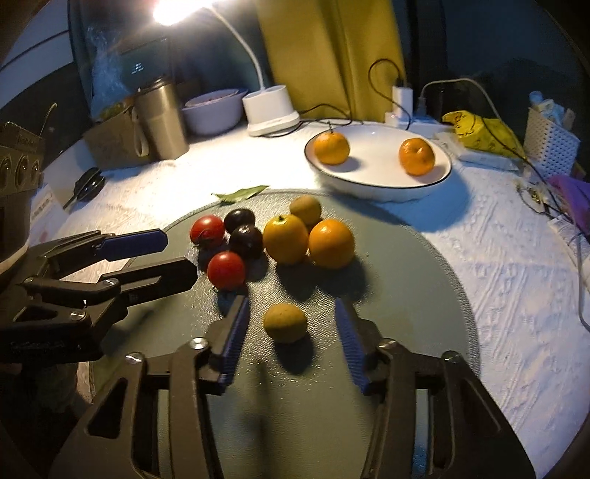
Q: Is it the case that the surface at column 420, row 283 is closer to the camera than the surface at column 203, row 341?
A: Nope.
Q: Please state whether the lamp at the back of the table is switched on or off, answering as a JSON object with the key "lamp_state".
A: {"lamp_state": "on"}
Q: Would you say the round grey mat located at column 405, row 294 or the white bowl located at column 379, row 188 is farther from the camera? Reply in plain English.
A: I think the white bowl.
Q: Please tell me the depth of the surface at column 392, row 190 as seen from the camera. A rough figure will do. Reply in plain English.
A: That's 18 cm.
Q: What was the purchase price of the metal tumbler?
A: Cannot be determined from the photo.
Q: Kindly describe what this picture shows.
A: A robotic gripper is positioned over a round mat holding several small fruits or vegetables, on a table with a white cloth, a dish with two orange fruits, a lamp and various household items.
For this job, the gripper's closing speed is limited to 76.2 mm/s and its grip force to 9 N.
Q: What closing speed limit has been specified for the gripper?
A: 76.2 mm/s
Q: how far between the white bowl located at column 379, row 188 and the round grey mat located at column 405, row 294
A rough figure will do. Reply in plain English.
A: Just about 9 cm.
